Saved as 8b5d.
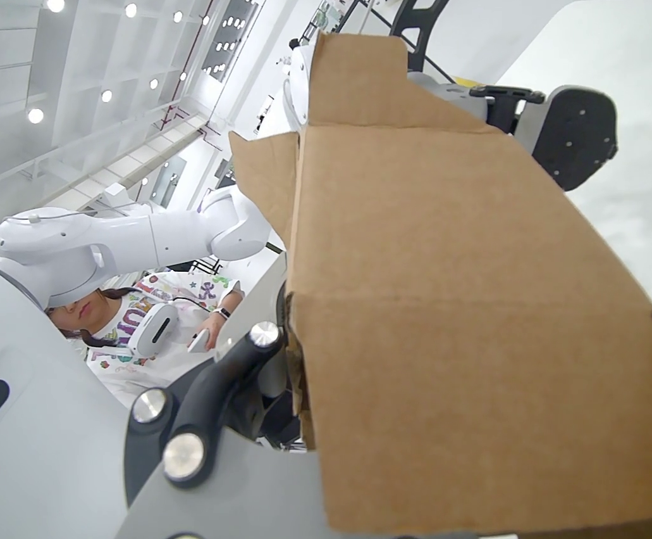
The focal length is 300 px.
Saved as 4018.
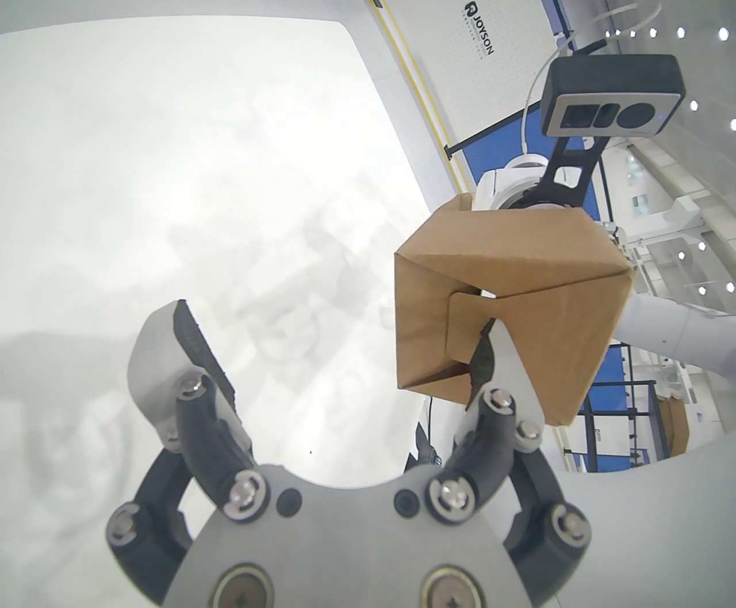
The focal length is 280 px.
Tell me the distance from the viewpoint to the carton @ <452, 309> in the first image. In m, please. 0.07 m
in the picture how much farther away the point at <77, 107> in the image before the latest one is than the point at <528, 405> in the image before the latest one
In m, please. 4.15 m
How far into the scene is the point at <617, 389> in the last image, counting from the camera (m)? 2.81 m
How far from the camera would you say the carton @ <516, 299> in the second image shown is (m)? 0.11 m
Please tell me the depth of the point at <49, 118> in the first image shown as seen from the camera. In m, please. 3.91 m
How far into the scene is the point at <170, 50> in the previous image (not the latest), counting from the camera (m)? 5.26 m
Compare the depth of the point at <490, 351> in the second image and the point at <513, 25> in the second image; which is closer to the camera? The point at <490, 351> in the second image
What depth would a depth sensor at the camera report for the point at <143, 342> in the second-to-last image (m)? 0.77 m
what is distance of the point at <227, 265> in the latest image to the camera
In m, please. 0.25 m
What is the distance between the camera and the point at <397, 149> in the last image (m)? 0.55 m
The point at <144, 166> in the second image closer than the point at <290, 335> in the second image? Yep
